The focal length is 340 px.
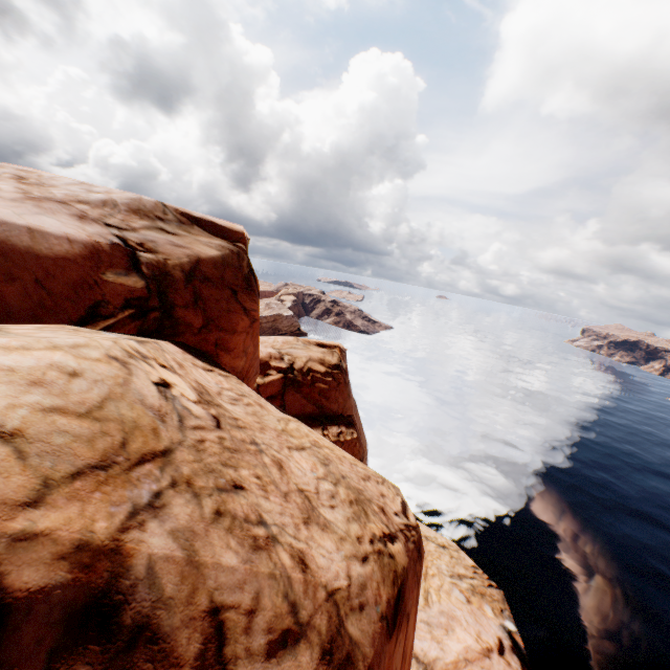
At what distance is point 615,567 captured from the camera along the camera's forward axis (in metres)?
36.9

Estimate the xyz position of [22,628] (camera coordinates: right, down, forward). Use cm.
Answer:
(-202, 189, 216)

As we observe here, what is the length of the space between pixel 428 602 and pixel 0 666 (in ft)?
47.3

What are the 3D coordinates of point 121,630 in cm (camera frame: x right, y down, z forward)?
(-162, 225, 255)

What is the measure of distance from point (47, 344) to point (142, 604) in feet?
10.5

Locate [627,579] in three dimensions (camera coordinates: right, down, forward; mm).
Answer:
(31116, 25995, 35625)

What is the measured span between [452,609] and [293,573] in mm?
12119

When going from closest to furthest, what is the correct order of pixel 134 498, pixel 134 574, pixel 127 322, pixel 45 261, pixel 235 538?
pixel 134 574, pixel 134 498, pixel 235 538, pixel 45 261, pixel 127 322

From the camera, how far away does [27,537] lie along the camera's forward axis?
7.99ft

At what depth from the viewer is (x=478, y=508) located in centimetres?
4256

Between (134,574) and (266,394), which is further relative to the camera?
(266,394)

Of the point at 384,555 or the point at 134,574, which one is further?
the point at 384,555

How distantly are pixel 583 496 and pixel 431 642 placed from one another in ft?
169

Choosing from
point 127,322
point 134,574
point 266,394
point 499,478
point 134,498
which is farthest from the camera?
point 499,478

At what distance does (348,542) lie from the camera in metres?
5.75

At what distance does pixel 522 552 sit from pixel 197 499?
4532cm

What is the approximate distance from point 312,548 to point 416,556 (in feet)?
13.6

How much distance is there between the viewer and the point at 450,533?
37.7 metres

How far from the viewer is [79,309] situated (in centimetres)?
634

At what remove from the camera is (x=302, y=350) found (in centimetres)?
2912

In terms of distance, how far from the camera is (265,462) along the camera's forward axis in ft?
19.7

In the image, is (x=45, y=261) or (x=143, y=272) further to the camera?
(x=143, y=272)

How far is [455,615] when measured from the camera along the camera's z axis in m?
12.4
